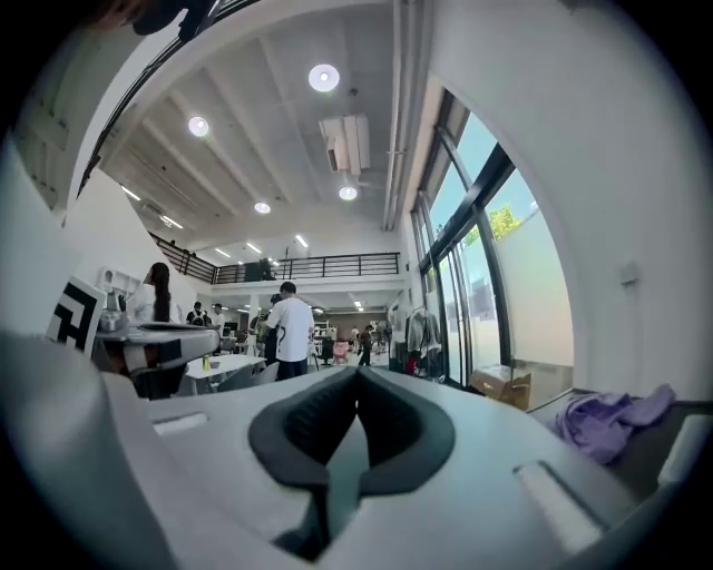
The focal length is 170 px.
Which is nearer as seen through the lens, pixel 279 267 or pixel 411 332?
pixel 411 332

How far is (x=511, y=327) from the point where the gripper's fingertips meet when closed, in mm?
2055

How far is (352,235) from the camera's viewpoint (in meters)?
4.82

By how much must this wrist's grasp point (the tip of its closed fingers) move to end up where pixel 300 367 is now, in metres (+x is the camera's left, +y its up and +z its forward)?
(0.642, -0.895, 1.655)

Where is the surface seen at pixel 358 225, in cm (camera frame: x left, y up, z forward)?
(-3.3, 174.4, 474.1)

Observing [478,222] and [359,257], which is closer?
[478,222]

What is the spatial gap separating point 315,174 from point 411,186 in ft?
8.25

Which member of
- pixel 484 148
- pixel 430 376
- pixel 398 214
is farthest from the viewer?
pixel 398 214

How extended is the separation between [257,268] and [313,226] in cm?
225.6

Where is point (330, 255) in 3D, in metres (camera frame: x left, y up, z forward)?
(0.772, 0.861, 4.787)

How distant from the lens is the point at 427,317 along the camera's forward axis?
9.626ft

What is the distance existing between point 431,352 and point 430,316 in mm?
651

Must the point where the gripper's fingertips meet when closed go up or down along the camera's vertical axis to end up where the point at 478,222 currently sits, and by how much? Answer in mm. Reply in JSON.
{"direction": "up", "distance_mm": 829}

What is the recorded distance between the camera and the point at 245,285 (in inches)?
187.24

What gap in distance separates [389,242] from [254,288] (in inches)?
170.43

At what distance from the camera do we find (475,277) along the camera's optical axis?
6.523ft

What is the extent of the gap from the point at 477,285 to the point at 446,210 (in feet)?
4.78

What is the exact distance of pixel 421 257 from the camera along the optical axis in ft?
12.80

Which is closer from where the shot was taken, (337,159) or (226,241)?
(337,159)

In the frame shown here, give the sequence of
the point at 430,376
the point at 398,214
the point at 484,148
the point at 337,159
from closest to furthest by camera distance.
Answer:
1. the point at 484,148
2. the point at 430,376
3. the point at 337,159
4. the point at 398,214

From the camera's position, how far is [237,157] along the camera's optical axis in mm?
3056

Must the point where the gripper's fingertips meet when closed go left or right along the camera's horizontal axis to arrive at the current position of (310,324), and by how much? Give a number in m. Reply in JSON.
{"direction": "left", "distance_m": 0.552}

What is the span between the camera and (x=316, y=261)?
4806 mm

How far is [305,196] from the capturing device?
4.65 m

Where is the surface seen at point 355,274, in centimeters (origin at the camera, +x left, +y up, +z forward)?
(3.0, 30.3, 469.4)

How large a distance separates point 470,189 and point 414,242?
2362 mm

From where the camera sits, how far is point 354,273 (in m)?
4.69
